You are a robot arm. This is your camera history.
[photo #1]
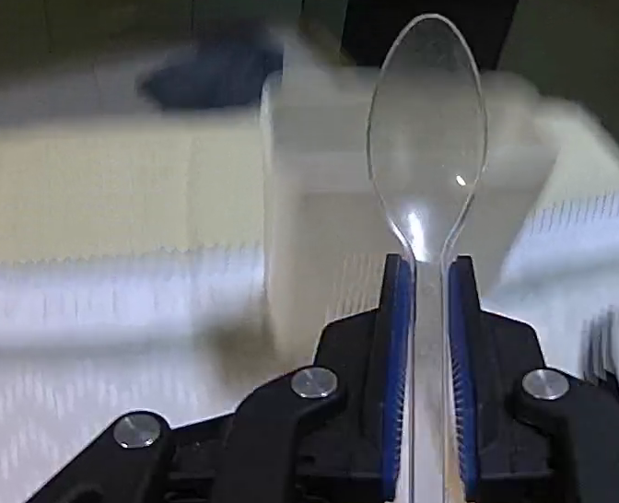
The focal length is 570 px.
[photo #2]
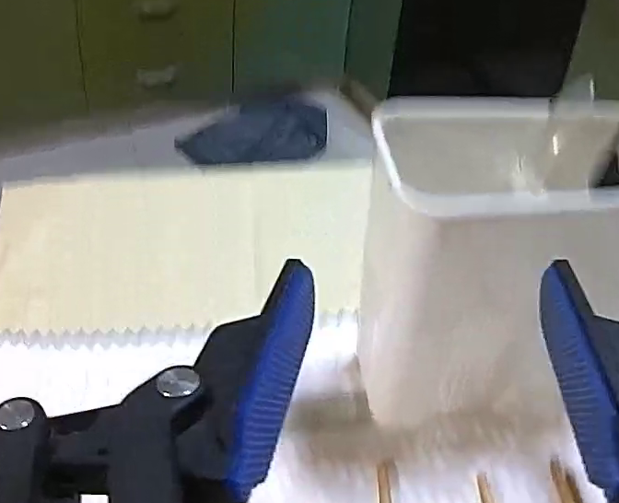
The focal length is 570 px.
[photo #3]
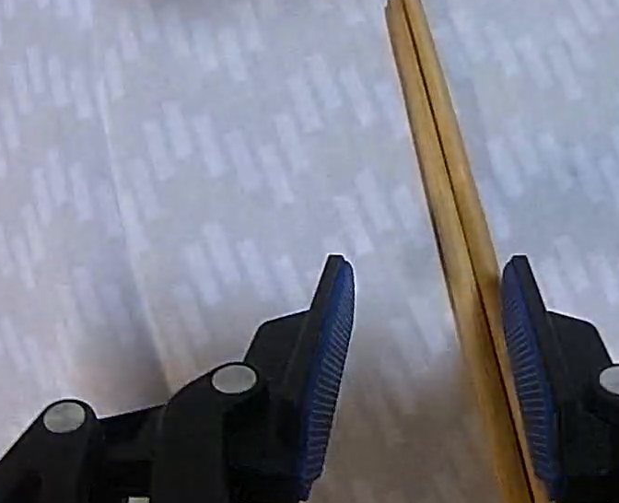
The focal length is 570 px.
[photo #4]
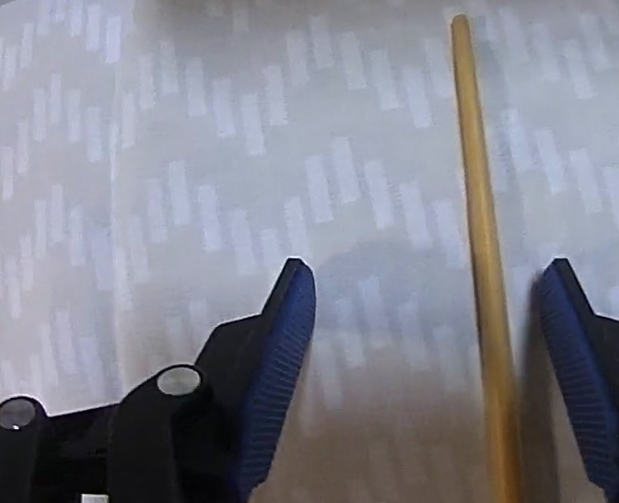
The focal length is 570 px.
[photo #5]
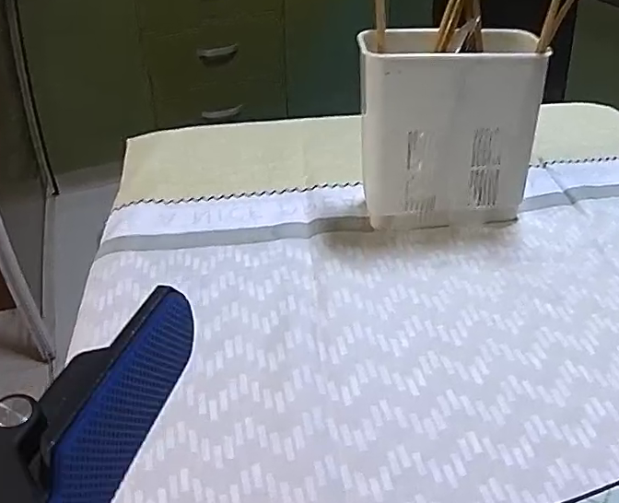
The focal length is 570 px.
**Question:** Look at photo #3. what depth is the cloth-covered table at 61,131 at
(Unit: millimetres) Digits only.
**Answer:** 155

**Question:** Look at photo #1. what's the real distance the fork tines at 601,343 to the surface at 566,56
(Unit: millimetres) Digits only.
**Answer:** 785

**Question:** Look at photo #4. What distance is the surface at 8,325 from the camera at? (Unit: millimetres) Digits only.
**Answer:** 152

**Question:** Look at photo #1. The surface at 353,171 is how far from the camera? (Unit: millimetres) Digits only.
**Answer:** 239

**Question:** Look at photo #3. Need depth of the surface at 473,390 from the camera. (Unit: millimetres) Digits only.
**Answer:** 142

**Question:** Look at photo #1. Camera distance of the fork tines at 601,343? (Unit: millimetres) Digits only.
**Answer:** 370

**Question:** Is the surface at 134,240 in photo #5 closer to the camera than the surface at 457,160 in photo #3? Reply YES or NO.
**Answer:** NO

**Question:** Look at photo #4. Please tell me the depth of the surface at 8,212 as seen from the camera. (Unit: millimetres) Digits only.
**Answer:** 156

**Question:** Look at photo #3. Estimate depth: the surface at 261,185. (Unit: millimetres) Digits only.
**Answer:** 148

